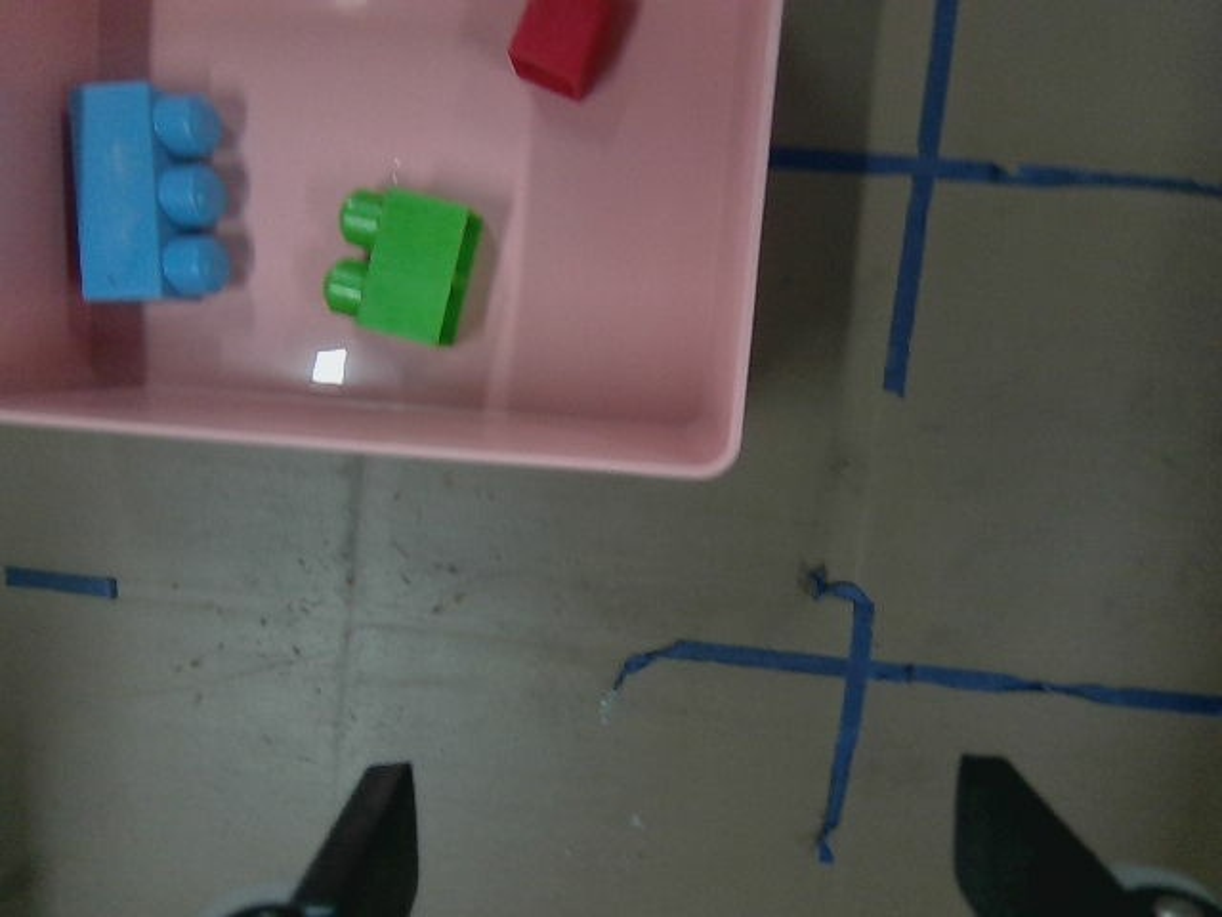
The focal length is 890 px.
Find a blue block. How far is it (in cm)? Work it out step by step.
Pixel: (149, 201)
Endpoints: (142, 82), (158, 298)
Span in pixels = sqrt((158 - 142)**2 + (298 - 82)**2) = 217 px
Physical span ~ 9.3 cm
Depth = focal length * physical span / span in pixels = 890 * 9.3 / 217 = 38.1 cm
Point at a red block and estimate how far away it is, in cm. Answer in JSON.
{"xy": [558, 46], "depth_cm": 37.7}
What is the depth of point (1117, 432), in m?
0.408
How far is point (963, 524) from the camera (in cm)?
41.8
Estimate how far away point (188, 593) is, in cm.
44.8
